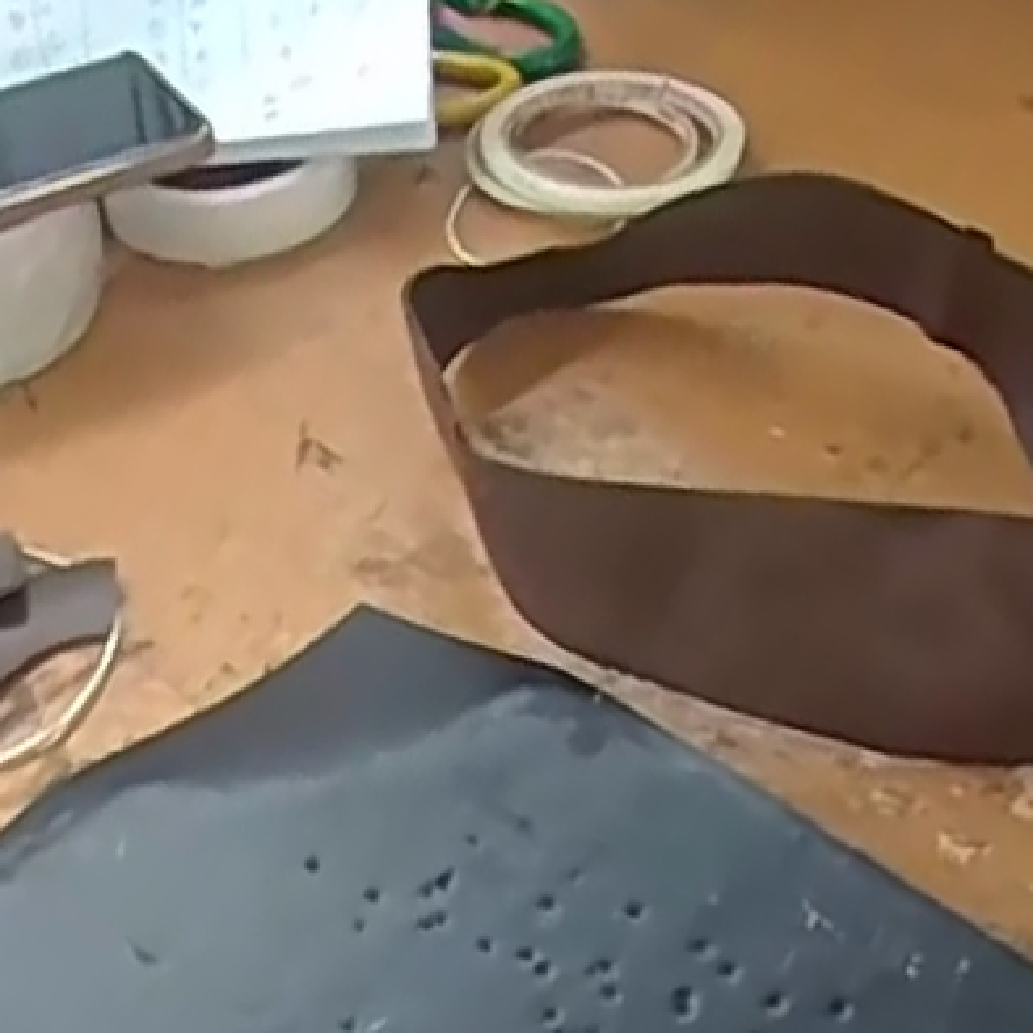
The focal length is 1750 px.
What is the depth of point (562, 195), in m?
0.630
